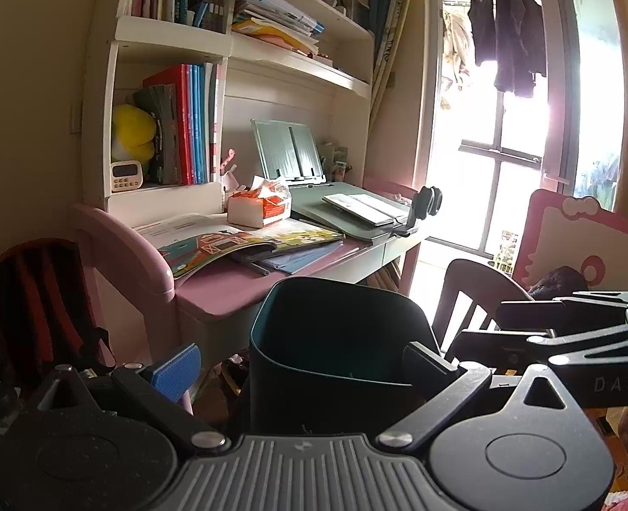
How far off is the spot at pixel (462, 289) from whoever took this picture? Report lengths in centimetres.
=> ~60.8 cm
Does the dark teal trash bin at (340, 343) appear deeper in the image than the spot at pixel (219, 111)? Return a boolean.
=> false
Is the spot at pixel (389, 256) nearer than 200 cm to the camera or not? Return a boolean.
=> true
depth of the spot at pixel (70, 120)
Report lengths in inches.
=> ~22.3 in
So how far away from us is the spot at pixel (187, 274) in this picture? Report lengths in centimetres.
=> ~41.7 cm
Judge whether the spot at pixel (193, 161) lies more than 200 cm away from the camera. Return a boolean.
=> false
